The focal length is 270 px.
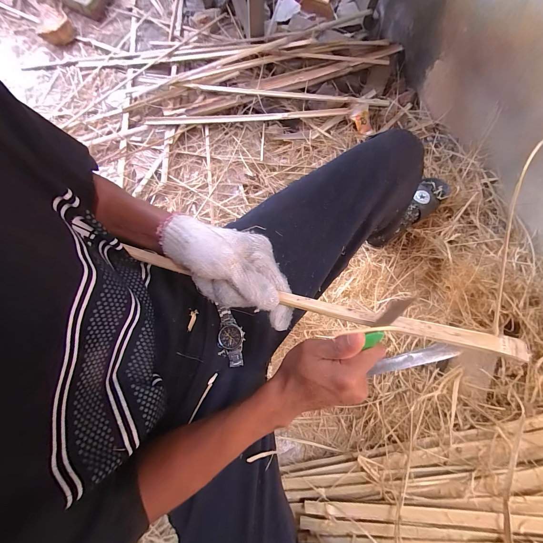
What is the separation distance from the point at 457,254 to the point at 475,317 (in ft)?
0.55

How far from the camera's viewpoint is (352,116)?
2.856ft

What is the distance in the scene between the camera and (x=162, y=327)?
1.146 feet

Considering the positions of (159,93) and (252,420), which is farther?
(159,93)

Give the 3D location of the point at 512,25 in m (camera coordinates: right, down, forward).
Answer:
(0.537, -0.547, 0.601)

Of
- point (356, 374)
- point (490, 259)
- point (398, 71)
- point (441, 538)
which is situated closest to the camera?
point (356, 374)

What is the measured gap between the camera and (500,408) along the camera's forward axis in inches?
24.00

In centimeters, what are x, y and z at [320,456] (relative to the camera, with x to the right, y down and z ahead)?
(12.0, 44.9, 65.4)

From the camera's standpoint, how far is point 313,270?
1.246ft

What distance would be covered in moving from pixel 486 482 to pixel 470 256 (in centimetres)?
50.0

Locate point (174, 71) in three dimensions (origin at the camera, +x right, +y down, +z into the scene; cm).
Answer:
(-35.4, -73.1, 98.5)

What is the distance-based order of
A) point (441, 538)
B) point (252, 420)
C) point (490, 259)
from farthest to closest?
point (490, 259) > point (441, 538) > point (252, 420)

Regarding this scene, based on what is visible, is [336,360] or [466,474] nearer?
[336,360]

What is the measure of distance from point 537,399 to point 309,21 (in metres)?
1.33

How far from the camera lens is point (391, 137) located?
339 millimetres

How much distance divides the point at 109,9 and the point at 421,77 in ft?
4.10

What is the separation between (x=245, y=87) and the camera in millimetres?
911

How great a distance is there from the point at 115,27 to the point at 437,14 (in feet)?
3.82

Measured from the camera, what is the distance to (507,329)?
66.2 cm

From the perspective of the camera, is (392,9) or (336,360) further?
(392,9)

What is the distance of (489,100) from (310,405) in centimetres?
91.6

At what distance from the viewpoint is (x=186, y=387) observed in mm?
369

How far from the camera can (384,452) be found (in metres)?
0.60
